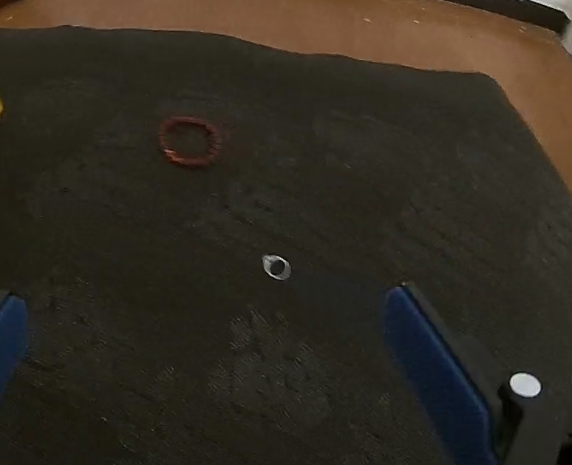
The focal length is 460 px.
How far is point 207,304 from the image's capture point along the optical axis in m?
0.354

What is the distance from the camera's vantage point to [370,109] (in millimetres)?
497

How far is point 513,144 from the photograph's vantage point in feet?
1.645

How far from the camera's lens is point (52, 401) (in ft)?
0.956

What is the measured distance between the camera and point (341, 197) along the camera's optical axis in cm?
42.6

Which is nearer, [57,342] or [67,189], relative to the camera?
[57,342]

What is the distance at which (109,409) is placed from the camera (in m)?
0.297

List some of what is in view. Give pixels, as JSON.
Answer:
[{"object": "red bracelet", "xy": [190, 144]}]

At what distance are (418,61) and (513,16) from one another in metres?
0.689

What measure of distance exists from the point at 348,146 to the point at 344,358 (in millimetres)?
219

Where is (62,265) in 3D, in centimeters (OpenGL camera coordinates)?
(-18.6, -3.2, -35.0)

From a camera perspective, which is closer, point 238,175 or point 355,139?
point 238,175

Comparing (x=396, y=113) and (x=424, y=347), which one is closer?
(x=424, y=347)

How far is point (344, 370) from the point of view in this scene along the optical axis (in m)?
0.341

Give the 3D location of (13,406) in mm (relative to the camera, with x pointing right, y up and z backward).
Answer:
(-197, -141, -281)

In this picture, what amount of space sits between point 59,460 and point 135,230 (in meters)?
0.206

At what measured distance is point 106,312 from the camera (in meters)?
0.336

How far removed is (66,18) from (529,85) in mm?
1581
